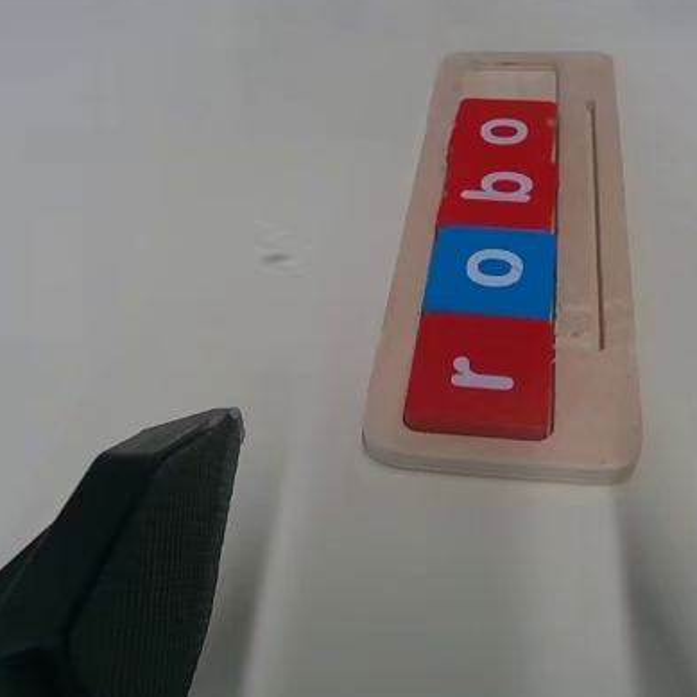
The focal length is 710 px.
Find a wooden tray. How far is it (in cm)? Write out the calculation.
Location: (615, 257)
Edges: (399, 261), (630, 270)
Size in the image = √((630 − 399)² + (270 − 261)²) = 231 px
True size ≈ 6.2 cm
Depth = focal length × true size / size in the image = 710 × 6.2 / 231 = 19.1 cm
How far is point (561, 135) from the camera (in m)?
0.226
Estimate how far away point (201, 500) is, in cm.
8.7
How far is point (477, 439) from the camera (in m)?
0.160
